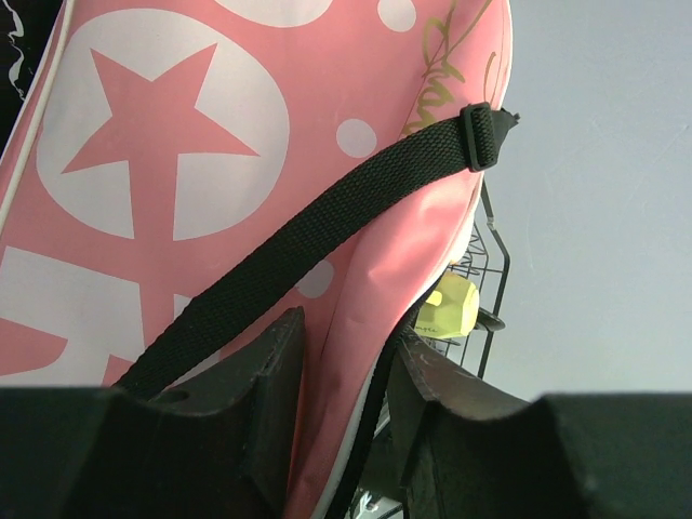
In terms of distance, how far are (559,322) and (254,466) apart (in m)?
0.839

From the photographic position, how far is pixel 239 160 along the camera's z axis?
0.177 meters

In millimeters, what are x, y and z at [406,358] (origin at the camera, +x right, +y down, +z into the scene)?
(14, 23, 100)

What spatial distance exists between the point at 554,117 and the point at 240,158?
2.343ft

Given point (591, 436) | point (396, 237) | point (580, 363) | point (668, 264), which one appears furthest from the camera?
point (580, 363)

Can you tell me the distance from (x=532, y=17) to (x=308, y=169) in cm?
73.7

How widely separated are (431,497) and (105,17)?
8.39 inches

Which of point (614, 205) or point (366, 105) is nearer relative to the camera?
point (366, 105)

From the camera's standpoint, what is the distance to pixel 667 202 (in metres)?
0.675

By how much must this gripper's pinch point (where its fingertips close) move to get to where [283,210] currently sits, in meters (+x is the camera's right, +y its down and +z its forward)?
(-0.024, -0.041, 0.024)

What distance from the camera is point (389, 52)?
17.1 cm

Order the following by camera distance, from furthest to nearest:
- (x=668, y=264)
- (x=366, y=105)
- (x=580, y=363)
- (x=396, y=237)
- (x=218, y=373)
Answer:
(x=580, y=363) > (x=668, y=264) > (x=366, y=105) > (x=396, y=237) > (x=218, y=373)

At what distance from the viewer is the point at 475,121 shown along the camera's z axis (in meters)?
0.135

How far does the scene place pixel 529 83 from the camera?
734mm

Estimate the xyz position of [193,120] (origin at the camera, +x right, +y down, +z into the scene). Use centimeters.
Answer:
(-6.5, -6.1, 17.8)

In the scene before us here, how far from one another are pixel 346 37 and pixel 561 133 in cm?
67.9

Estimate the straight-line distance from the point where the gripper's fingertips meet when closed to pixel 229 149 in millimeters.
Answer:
87

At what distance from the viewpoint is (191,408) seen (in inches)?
2.46

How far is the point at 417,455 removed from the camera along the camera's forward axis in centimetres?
8.3

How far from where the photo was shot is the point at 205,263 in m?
0.173

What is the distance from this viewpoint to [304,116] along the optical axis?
0.572 feet

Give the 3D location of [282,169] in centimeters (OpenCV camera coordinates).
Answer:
(-2.7, -3.9, 17.4)

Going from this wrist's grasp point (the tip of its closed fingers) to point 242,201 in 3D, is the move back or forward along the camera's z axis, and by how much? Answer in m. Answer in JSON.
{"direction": "forward", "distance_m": 0.026}

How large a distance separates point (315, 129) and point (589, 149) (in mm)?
701

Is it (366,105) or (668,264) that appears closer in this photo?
(366,105)

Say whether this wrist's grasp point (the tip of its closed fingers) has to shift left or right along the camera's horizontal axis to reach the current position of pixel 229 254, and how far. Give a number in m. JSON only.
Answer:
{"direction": "left", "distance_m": 0.046}

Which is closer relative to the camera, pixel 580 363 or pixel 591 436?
pixel 591 436
